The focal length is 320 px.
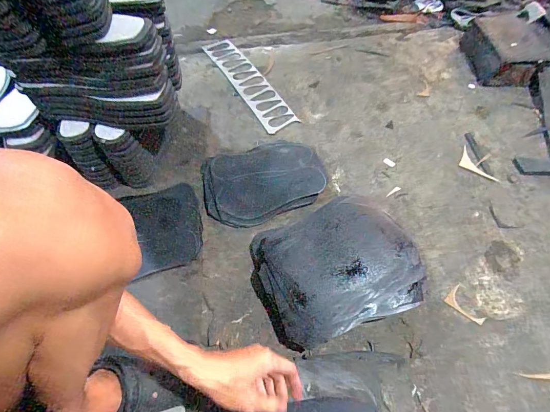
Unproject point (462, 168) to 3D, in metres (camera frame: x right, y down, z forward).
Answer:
(0.423, -0.083, 0.742)

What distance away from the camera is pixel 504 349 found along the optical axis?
1.786 feet

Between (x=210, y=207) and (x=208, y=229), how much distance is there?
51mm

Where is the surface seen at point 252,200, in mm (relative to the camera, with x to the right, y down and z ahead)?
(-50, -11, 700)

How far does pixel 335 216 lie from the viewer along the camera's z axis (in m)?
0.637

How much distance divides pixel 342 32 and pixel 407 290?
826mm

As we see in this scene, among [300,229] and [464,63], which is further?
[464,63]

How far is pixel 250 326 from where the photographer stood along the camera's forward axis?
56.4 cm

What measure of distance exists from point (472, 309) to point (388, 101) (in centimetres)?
56.3

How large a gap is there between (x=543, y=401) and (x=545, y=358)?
0.225 ft

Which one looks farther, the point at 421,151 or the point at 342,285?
the point at 421,151

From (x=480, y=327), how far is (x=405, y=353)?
0.485 feet

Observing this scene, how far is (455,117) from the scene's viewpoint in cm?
83.1

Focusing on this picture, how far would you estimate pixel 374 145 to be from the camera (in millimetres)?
789

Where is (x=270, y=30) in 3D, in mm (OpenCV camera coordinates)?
(-17, -577, 1074)

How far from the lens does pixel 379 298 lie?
541 mm

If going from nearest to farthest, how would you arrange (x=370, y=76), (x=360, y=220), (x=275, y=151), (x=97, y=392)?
(x=97, y=392) → (x=360, y=220) → (x=275, y=151) → (x=370, y=76)

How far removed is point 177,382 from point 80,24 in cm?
55.9

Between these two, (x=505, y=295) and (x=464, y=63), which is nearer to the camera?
(x=505, y=295)

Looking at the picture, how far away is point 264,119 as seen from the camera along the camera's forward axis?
0.842 metres

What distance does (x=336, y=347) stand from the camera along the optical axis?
0.542 metres

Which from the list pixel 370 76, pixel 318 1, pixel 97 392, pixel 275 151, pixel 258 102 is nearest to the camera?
pixel 97 392

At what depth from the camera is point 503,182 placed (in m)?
0.725
